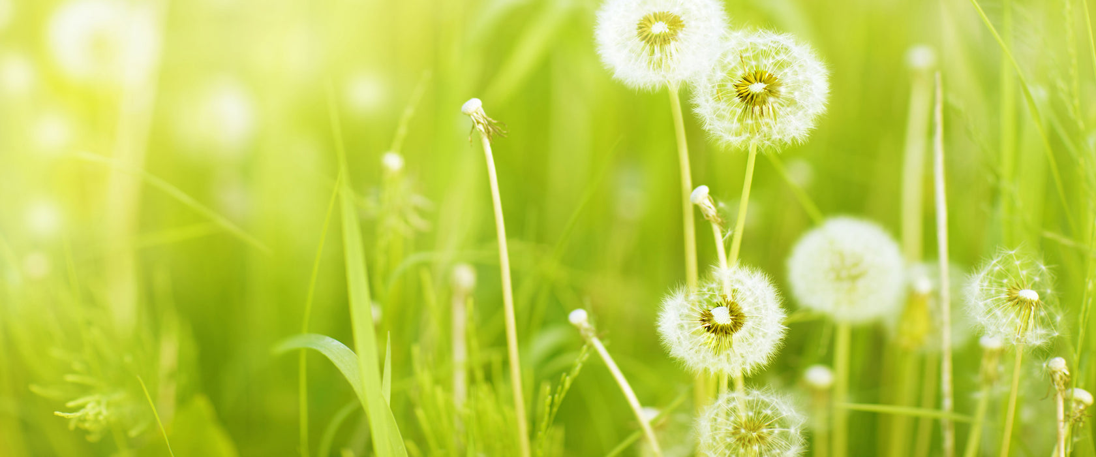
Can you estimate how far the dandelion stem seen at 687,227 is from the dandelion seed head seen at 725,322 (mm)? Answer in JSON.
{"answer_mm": 44}
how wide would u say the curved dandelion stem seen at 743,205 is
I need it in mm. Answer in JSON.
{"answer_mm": 3}
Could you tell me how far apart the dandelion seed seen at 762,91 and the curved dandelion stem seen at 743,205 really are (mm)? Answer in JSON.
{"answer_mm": 39}
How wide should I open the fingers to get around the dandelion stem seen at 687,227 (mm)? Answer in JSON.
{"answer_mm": 4}
